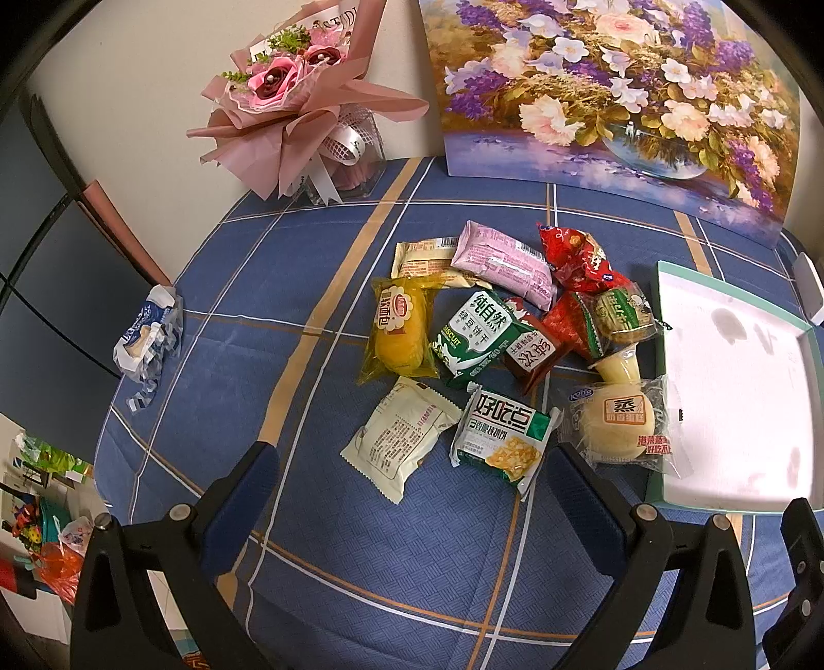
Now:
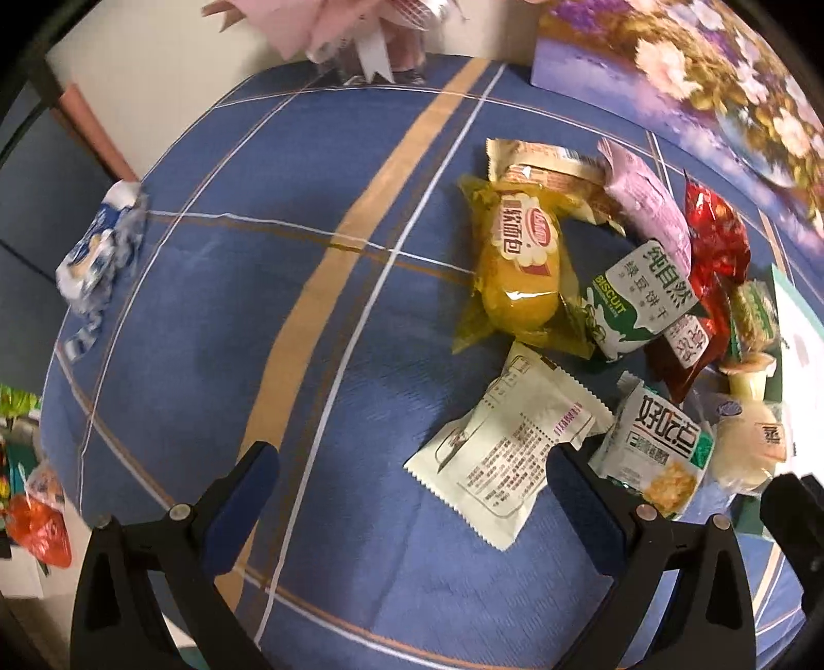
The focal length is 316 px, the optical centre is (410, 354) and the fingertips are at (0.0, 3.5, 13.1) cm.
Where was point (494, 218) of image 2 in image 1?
[377, 305]
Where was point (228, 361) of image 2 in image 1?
[245, 409]
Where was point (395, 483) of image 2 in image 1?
[335, 465]
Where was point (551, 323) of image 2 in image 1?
[411, 360]
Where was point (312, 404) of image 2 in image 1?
[292, 427]
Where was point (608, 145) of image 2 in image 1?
[469, 226]
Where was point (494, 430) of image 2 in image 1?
[381, 425]
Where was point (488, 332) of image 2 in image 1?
[381, 371]
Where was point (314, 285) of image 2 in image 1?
[294, 359]
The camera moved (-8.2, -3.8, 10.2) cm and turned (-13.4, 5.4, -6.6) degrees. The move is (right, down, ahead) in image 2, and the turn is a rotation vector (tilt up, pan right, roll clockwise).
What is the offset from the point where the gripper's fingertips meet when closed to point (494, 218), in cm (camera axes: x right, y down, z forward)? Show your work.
Match in image 1: (377, 305)
Lens distortion: small
Corrected for the turn = (377, 305) rotated by (13.4, -5.4, 6.6) degrees = (354, 218)
Shift in x = 354 - 494 = -140 px
Pixels from centre = 354 - 410 = -56 px
Depth = (focal length * move right - pixels from centre * move ahead) / shift = (316 * (-8.2) - (-56) * 10.2) / (-140) = (-2591.2 - (-571.2)) / (-140) = -2020 / (-140) = 14.4 cm
Right of the camera ≈ 4.2 cm
Down from the camera ≈ -6.8 cm
From the fingertips = (right, down, depth) - fingertips = (4.2, -6.8, 14.4) - (0.0, 3.5, 13.1) = (4.2, -10.3, 1.3) cm
If I closed now, would that point be between the fingertips? no
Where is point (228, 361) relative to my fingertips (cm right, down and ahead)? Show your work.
Match in image 1: (245, 409)
Lens distortion: too large to triangulate
Depth ≈ 16.9 cm
Right of the camera ≈ -11.0 cm
Down from the camera ≈ 0.4 cm
From the fingertips = (right, down, depth) - fingertips = (-11.0, 0.4, 16.9) - (0.0, 3.5, 13.1) = (-11.0, -3.1, 3.8) cm
If I closed now, would that point be between the fingertips? no
